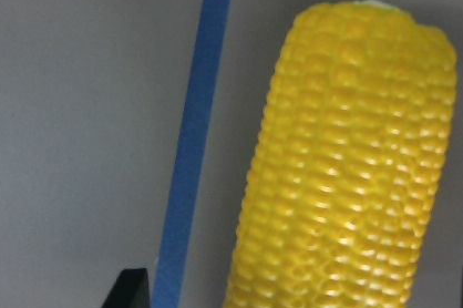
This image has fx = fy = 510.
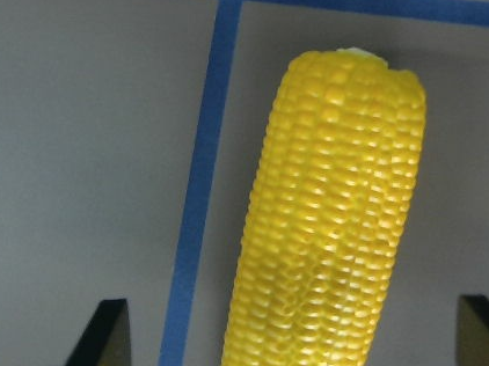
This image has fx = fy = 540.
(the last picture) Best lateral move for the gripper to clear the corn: left.
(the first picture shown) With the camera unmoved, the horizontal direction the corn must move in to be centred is left.
